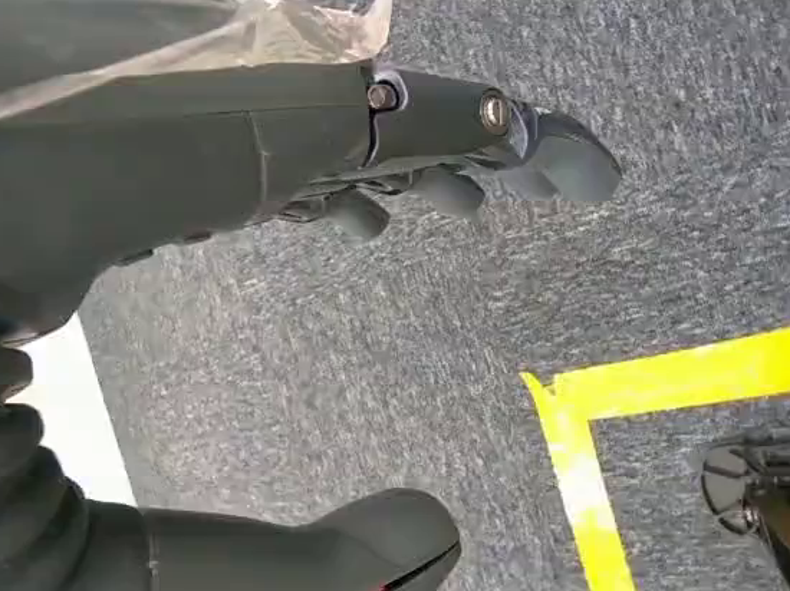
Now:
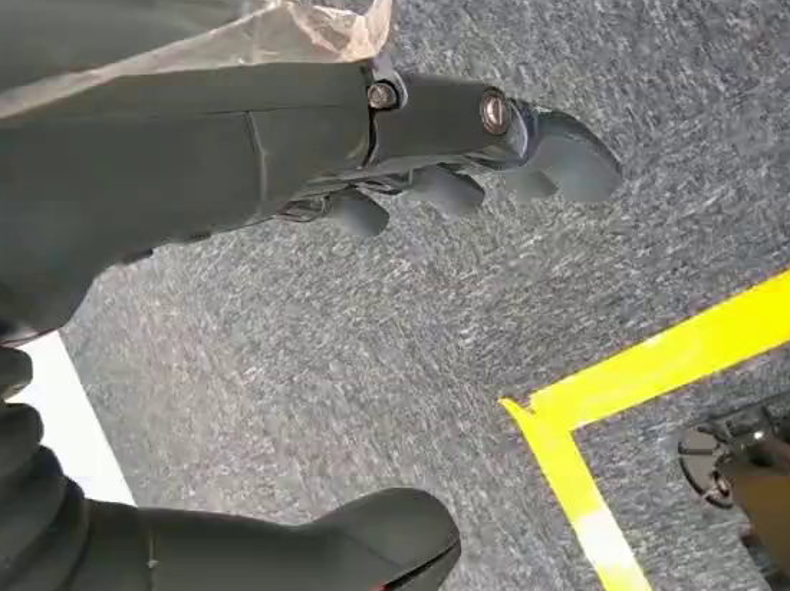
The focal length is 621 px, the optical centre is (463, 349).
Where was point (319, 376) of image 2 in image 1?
[326, 305]
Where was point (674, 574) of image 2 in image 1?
[662, 581]
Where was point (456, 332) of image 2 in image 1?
[488, 292]
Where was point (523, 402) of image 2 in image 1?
[545, 380]
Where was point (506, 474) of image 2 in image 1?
[509, 447]
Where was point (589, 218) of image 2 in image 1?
[667, 205]
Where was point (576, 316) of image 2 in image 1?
[626, 305]
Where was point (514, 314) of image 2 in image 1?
[557, 288]
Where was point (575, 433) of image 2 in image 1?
[593, 424]
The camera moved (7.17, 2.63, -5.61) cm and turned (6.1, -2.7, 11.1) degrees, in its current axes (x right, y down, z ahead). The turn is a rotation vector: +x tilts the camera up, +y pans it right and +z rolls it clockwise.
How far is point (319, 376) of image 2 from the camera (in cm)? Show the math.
In image 1: (326, 305)
Lens distortion: small
With the camera's turn undone = (326, 305) rotated by (-6.1, 2.7, -11.1) degrees = (357, 395)
Disparity in x = 357 - 319 = 38 px
Pixels from centre = 357 - 463 = -106 px
Depth = (focal length * move right - pixels from centre * move ahead) / disparity = (621 * 7.17 - (-106) * (-5.61)) / 38 = (4452.57 - 594.66) / 38 = 3857.91 / 38 = 101.5 cm
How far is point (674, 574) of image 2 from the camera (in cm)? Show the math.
In image 1: (662, 581)
Lens distortion: small
With the camera's turn undone = (662, 581) rotated by (-6.1, 2.7, -11.1) degrees = (755, 615)
Disparity in x = 755 - 674 = 81 px
Pixels from centre = 755 - 463 = 292 px
Depth = (focal length * move right - pixels from centre * move ahead) / disparity = (621 * 7.17 - 292 * (-5.61)) / 81 = (4452.57 - (-1638.12)) / 81 = 6090.69 / 81 = 75.2 cm
